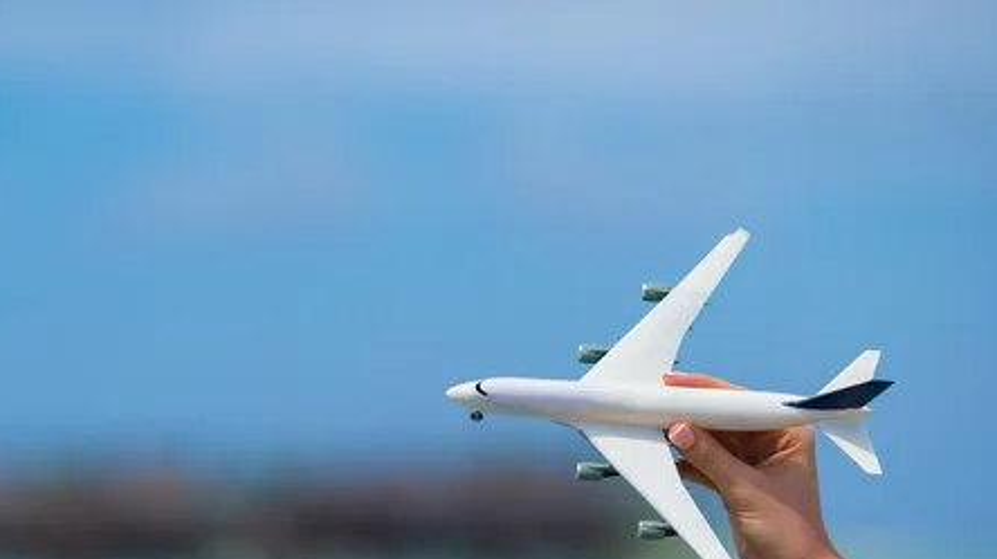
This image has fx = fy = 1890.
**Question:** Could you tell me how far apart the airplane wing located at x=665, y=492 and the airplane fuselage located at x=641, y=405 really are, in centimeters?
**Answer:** 5.4 centimeters

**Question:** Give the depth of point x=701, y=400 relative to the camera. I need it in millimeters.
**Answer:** 1069 millimeters

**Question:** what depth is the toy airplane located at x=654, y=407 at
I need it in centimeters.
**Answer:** 108.8 centimeters

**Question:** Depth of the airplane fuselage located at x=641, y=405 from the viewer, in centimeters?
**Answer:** 109.1 centimeters

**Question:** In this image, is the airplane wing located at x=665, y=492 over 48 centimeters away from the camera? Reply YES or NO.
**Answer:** YES

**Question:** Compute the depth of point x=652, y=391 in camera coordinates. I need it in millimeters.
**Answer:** 1092 millimeters

